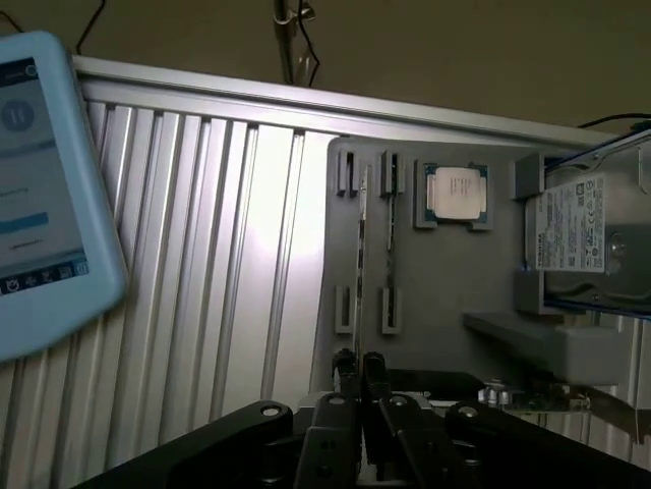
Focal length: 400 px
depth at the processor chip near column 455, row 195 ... 32 cm
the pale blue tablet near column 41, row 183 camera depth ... 29 cm
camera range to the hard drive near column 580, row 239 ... 26 cm
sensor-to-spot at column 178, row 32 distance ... 119 cm
